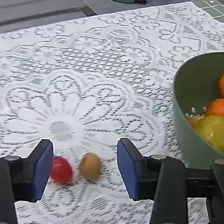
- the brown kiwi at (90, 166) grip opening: 2.6cm
